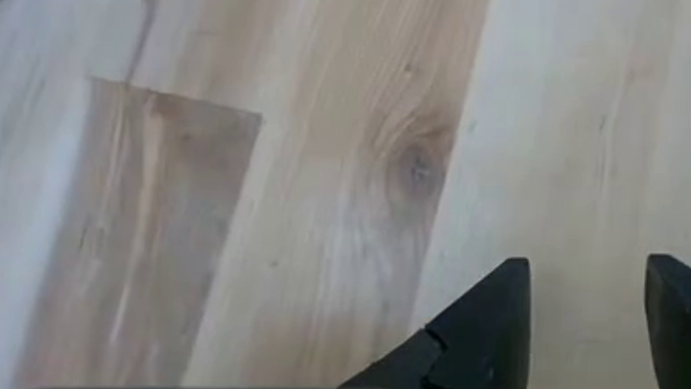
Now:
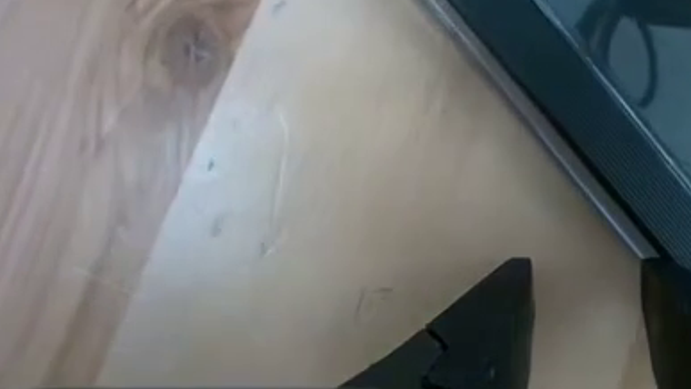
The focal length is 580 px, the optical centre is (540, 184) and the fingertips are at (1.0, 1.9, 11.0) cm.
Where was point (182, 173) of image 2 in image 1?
[421, 265]
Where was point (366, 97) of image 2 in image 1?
[551, 182]
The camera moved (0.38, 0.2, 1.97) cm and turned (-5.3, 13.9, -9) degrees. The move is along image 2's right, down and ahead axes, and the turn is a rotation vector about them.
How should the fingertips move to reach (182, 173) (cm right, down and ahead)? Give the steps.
Same point in image 1: (421, 265)
Lens distortion: small
Without the rotation = (421, 265) rotated by (5.3, -13.9, 9) degrees = (257, 183)
Shift in x = 257 - 182 = 75 px
Pixels from centre = 257 - 540 = -283 px
Depth = (focal length * move right - pixels from centre * move ahead) / shift = (580 * 0.38 - (-283) * 1.97) / 75 = (220.4 - (-557.51)) / 75 = 777.91 / 75 = 10.4 cm
Right of the camera = (x - centre x) * depth / focal length = (182 - 540) * 10.4 / 580 = -6.4 cm
Down from the camera = (y - centre y) * depth / focal length = (173 - 184) * 10.4 / 580 = -0.2 cm
From the fingertips = (right, down, depth) - fingertips = (-6.4, -0.2, 10.4) - (1.0, 1.9, 11.0) = (-7.4, -2.1, -0.6) cm
Would the fingertips close on that exact spot? no
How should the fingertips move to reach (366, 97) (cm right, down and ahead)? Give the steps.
Same point in image 1: (551, 182)
Lens distortion: small
Without the rotation = (551, 182) rotated by (5.3, -13.9, 9) degrees = (413, 118)
Shift in x = 413 - 366 = 47 px
Pixels from centre = 413 - 540 = -127 px
Depth = (focal length * move right - pixels from centre * move ahead) / shift = (580 * 0.38 - (-127) * 1.97) / 47 = (220.4 - (-250.19)) / 47 = 470.59 / 47 = 10.0 cm
Right of the camera = (x - centre x) * depth / focal length = (366 - 540) * 10.0 / 580 = -3.0 cm
Down from the camera = (y - centre y) * depth / focal length = (97 - 184) * 10.0 / 580 = -1.5 cm
From the fingertips = (right, down, depth) - fingertips = (-3.0, -1.5, 10.0) - (1.0, 1.9, 11.0) = (-4.0, -3.4, -1.0) cm
Would the fingertips close on that exact spot? no
